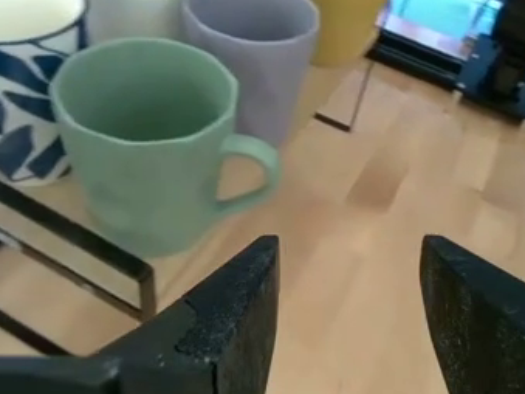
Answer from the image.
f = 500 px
> If the screen darkens row by row starting at the bottom, which of the teal green ceramic mug @ (144, 92) or the lavender ceramic mug @ (251, 19) goes dark first?
the teal green ceramic mug
> Should someone behind the camera, looking the same way, grab the teal green ceramic mug @ (144, 92) with their right or left hand if they want to reach across their body?
right
> If the image were flipped horizontally, which would be further left, the teal green ceramic mug @ (144, 92) or the lavender ceramic mug @ (251, 19)?
the lavender ceramic mug
